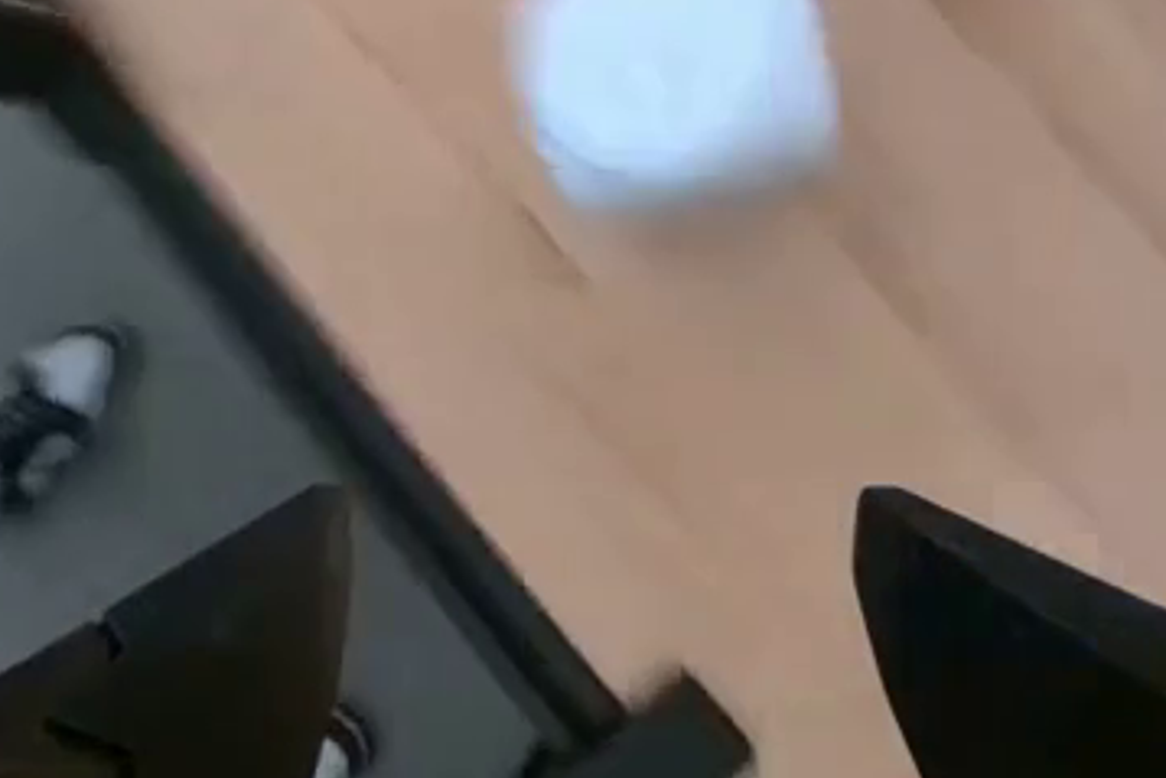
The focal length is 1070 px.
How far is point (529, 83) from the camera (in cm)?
15.6
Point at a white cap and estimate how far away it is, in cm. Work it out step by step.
Position in the image: (672, 79)
Opposite edges: (512, 79), (819, 18)
Apparent size = √((819 − 512)² + (79 − 18)²) = 313 px
Real size ≈ 4.7 cm
Distance from the camera = focal length × real size / apparent size = 1070 × 4.7 / 313 = 16.1 cm
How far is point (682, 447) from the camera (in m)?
0.236
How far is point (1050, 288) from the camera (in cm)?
21.6
